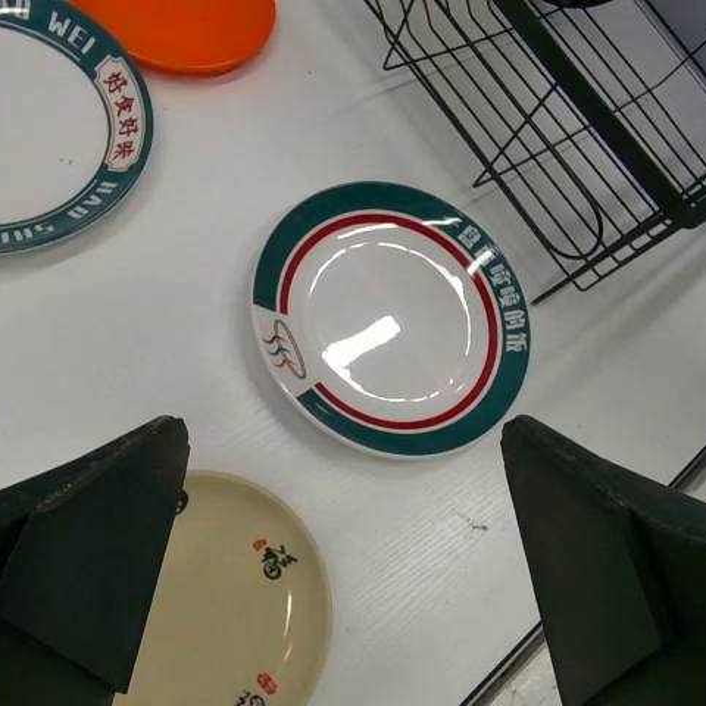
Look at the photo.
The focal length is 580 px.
Operator: How much farther forward along the approach axis is the small glossy orange-red plate at x=172, y=36 than the fingertips? I need it in inches. Number only.
Robot: 14.2
Operator: side-to-side offset of the small glossy orange-red plate at x=172, y=36 from fingertips
I need it in inches. Number only. Use signs: + is right.
Robot: -5.2
